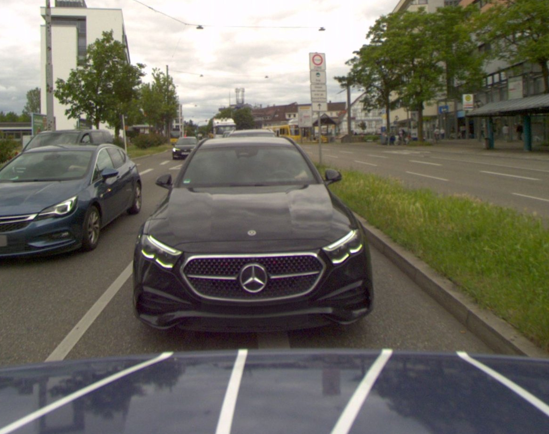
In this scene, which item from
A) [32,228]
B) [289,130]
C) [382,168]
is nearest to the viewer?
[32,228]

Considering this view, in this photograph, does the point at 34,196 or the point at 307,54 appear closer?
the point at 34,196

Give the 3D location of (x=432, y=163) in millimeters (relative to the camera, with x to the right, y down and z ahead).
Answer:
(7884, -2806, 22067)

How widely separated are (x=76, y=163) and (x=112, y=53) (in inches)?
904

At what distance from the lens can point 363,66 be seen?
3924 centimetres

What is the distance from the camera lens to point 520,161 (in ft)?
76.9

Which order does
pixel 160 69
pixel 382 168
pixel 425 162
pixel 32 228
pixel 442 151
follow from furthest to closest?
pixel 160 69
pixel 442 151
pixel 425 162
pixel 382 168
pixel 32 228

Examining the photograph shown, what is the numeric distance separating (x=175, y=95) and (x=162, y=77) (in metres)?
2.96

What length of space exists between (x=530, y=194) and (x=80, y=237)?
1142 centimetres

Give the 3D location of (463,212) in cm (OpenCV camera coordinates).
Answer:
(274, -12, 657)

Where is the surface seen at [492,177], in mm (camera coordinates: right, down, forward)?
(7907, -1576, 16283)

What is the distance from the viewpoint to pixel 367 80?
41117mm

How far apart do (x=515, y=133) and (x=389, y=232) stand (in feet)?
147

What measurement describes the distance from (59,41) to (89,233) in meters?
76.4

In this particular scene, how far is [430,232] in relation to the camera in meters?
5.67

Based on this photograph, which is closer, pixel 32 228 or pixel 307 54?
pixel 32 228

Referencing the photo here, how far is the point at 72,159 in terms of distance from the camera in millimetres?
6508

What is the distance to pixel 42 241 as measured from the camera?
4.96 meters

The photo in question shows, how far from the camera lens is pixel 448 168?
19425 millimetres

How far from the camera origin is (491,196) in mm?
11501

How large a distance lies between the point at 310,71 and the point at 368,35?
29239 mm

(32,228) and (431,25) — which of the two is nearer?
(32,228)

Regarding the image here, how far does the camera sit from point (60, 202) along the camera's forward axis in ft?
17.7
